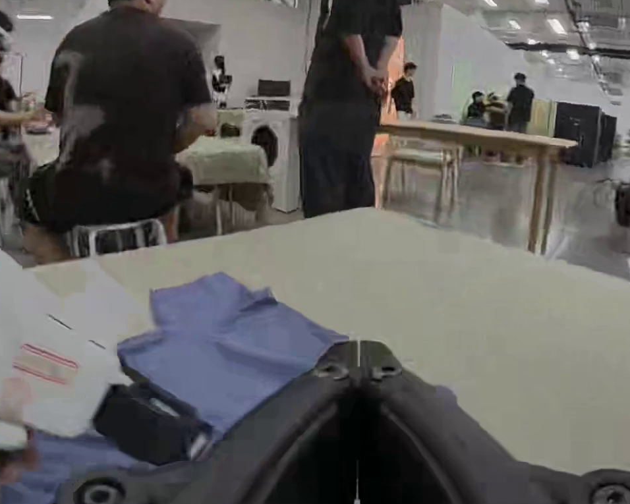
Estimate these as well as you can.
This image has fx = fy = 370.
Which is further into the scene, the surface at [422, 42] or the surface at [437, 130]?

The surface at [422, 42]

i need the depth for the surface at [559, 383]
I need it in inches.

About 17.4 inches

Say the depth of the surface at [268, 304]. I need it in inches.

About 25.9 inches

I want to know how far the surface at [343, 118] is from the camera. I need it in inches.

About 53.2 inches

